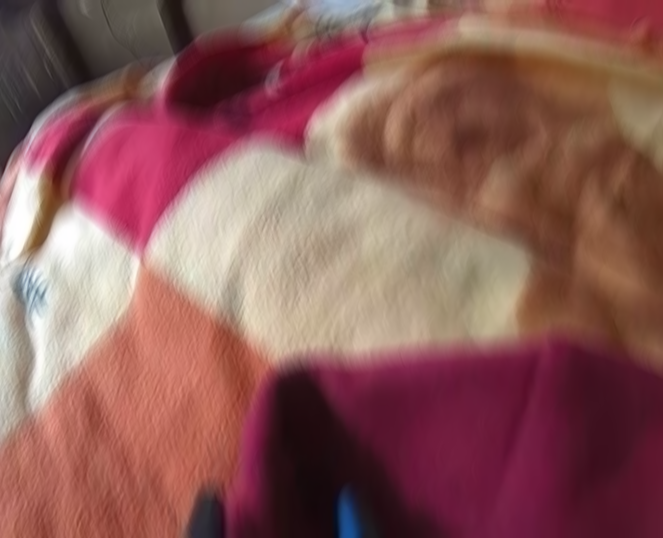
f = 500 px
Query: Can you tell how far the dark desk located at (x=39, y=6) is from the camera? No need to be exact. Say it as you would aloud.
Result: One hundred sixty-three centimetres.
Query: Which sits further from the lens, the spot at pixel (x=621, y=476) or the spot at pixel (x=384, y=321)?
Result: The spot at pixel (x=384, y=321).
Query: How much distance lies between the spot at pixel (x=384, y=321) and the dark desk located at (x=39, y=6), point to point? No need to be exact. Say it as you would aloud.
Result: Two hundred twenty-one centimetres.
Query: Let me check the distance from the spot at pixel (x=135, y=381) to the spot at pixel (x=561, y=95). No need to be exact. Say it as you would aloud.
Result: Twenty-three centimetres.
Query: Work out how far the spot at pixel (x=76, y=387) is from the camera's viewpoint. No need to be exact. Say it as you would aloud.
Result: Nineteen centimetres.
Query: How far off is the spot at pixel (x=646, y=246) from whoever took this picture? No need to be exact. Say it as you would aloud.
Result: Eighteen centimetres.
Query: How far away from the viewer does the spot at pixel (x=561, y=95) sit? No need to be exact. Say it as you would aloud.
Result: Twenty-one centimetres.
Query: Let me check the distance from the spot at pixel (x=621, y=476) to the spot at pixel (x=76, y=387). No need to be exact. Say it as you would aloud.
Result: Twenty centimetres.
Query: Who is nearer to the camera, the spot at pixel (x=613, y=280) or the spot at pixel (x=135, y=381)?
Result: The spot at pixel (x=613, y=280).
